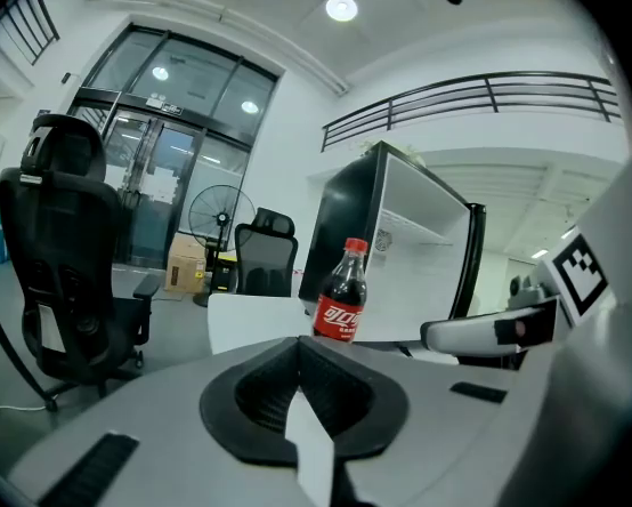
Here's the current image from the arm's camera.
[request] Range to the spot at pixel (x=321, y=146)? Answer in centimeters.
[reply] 342.9 cm
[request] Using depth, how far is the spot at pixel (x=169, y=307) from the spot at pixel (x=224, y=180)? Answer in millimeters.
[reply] 2249 mm
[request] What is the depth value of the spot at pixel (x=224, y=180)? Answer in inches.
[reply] 104.4 in
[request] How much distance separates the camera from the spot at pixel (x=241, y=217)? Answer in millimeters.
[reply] 2784 mm
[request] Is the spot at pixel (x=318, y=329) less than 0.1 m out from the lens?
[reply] no
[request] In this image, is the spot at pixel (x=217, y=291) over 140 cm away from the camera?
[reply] yes
